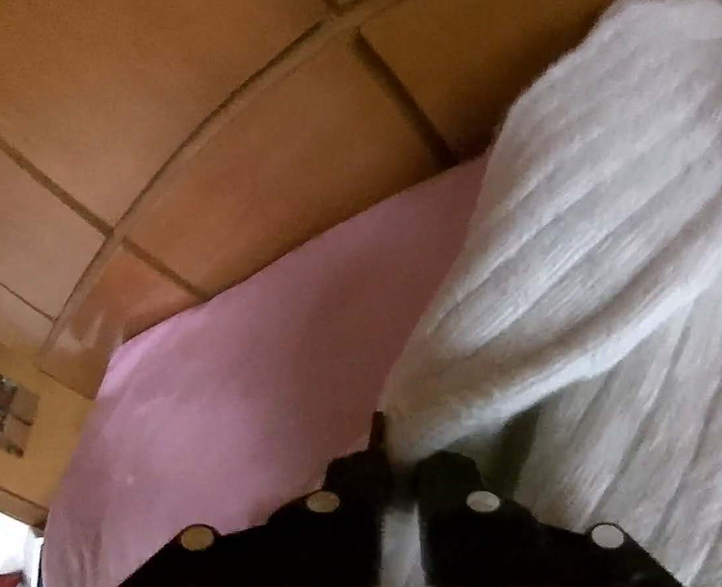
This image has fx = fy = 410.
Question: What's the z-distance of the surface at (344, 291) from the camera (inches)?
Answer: 12.8

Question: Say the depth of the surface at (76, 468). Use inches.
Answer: 24.0

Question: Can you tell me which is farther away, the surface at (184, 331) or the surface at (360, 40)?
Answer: surface at (184, 331)

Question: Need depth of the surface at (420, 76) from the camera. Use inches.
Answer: 12.9

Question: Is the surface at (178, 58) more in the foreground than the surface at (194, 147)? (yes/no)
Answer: Yes.

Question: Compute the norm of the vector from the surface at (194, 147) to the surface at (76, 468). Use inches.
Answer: 25.8

